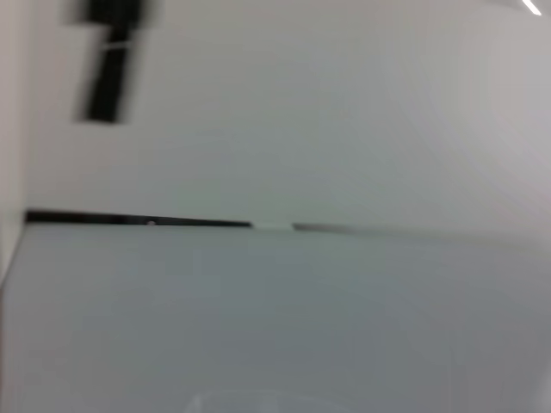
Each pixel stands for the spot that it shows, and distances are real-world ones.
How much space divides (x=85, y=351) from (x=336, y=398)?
0.927 ft

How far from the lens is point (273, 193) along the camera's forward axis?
80.8cm

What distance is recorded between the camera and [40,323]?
61.4 centimetres

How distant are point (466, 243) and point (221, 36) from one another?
513 mm

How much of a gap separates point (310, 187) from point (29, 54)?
0.421 m

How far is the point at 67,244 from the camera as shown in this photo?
74.6cm

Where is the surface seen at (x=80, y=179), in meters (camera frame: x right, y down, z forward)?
(-0.287, -0.041, 0.750)

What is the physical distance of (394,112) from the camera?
76.3 cm

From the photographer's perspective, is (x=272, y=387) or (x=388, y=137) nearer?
(x=272, y=387)

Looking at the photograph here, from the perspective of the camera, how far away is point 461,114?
78.3 cm

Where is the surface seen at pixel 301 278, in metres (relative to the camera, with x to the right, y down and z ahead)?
(0.029, 0.101, 0.744)

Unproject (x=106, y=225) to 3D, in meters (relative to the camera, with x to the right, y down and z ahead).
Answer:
(-0.266, 0.028, 0.796)

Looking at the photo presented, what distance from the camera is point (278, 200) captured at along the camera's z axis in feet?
2.680

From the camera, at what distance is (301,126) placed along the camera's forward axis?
752 millimetres

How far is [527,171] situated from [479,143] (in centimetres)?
10.9

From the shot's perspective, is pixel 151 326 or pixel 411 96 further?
pixel 411 96

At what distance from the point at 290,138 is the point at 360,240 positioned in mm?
209

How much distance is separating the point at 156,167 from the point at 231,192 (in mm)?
117

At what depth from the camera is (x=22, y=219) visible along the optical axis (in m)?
0.725

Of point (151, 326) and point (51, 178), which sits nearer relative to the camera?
point (151, 326)

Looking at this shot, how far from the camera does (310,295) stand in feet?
2.345
